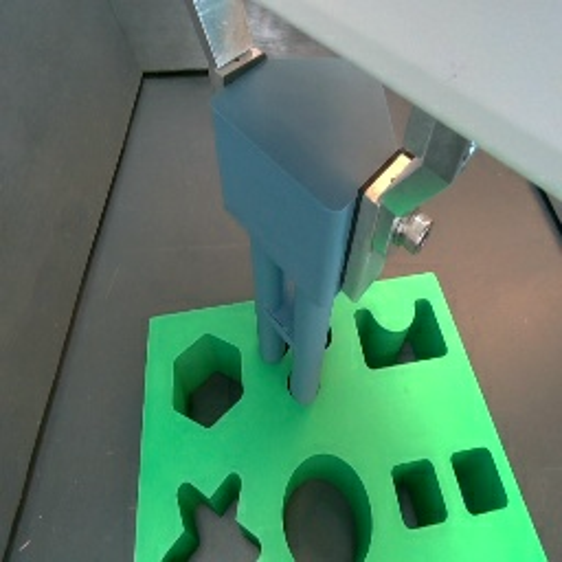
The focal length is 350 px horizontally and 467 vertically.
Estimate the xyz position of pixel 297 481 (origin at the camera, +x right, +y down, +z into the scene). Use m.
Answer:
(0.016, 0.103, 0.236)

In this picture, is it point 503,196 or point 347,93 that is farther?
point 503,196

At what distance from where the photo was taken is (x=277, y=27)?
1.613 ft

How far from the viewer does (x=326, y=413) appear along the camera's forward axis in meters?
0.229

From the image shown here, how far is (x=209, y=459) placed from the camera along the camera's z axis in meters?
0.217

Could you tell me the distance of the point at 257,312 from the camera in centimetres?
21.2

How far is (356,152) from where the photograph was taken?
133 millimetres

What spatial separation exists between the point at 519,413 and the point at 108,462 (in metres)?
0.330

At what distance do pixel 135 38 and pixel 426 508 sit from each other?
55.0cm

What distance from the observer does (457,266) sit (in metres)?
0.346

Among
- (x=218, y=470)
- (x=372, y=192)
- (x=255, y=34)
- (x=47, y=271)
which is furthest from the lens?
(x=255, y=34)

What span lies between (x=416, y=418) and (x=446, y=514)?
45mm

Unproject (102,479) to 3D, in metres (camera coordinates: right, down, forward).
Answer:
(-0.131, 0.112, 0.258)

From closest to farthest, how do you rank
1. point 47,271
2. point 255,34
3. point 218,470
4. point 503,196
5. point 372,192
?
point 372,192
point 218,470
point 47,271
point 503,196
point 255,34

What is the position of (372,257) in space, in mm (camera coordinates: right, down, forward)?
(40, -8, 140)

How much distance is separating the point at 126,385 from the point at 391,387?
0.705ft

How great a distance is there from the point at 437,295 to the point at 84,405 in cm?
29.6

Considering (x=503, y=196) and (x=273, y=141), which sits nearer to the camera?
(x=273, y=141)

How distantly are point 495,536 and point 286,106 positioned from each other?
8.34 inches

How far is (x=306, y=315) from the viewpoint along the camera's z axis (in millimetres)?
173

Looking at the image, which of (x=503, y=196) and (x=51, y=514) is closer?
(x=51, y=514)

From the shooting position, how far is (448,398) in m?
0.233

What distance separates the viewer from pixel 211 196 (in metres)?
0.393
